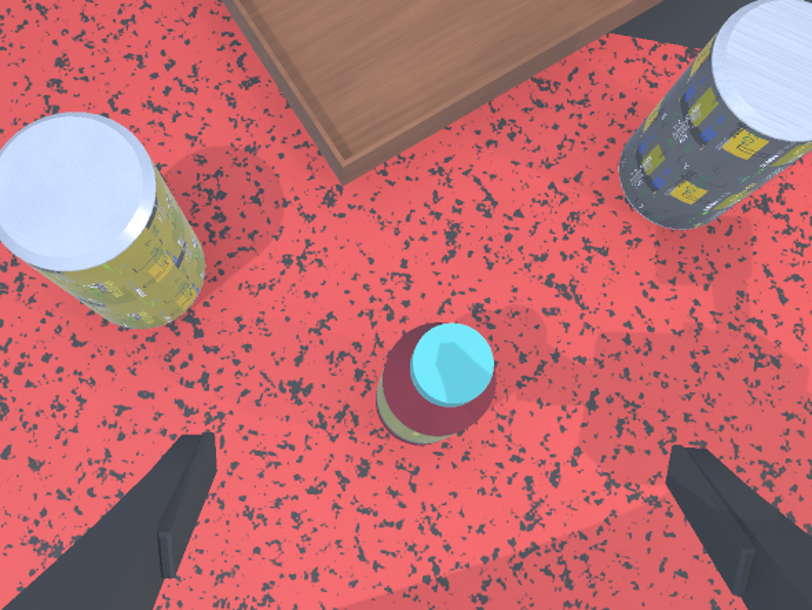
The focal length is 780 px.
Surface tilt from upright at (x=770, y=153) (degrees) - 0 degrees
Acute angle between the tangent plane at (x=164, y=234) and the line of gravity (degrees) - 0 degrees
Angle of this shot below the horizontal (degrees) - 76 degrees
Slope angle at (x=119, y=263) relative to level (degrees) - 89 degrees
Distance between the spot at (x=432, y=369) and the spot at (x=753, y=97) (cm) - 17.7 centimetres
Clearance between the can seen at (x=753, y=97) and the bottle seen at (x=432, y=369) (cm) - 13.8 centimetres
